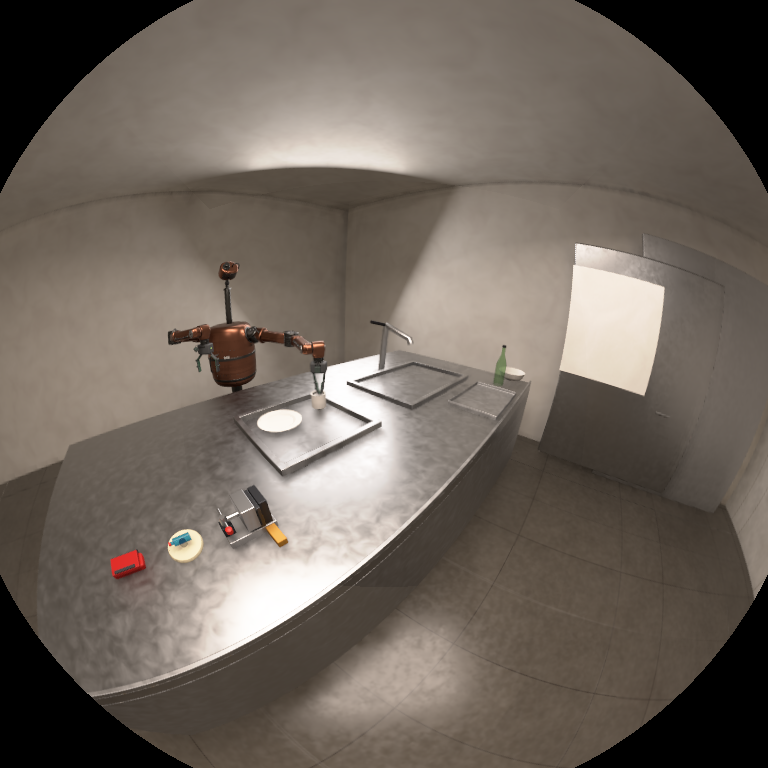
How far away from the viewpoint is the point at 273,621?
40.3cm

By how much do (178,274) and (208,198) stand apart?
113.7cm

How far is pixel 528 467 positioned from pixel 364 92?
12.024 feet

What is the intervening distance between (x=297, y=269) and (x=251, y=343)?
254.1cm

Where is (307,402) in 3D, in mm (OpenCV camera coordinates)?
(-497, 120, 1627)

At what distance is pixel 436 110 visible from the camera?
1151mm

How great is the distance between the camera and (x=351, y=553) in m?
0.65

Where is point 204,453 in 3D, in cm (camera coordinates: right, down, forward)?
(-86.7, 33.6, 100.9)

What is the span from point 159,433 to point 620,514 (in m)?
3.71

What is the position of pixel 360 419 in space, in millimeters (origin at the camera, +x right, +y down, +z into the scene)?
(-132, 199, 1438)

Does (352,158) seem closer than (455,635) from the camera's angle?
No

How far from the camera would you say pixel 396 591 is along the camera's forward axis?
0.93m

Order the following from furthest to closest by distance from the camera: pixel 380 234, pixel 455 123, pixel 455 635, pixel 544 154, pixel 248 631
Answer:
pixel 380 234, pixel 544 154, pixel 455 123, pixel 455 635, pixel 248 631

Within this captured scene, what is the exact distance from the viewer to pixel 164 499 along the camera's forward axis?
0.69 meters

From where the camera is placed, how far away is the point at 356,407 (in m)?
1.59

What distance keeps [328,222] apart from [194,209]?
91.79 inches

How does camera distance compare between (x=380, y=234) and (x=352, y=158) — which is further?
(x=380, y=234)

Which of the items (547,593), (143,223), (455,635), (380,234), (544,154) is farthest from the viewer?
(380,234)

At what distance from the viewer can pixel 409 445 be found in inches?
48.07

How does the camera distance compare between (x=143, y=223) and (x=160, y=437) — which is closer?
(x=160, y=437)

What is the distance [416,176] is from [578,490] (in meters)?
4.03

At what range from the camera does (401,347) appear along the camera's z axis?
395.8 cm

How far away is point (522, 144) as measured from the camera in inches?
53.30
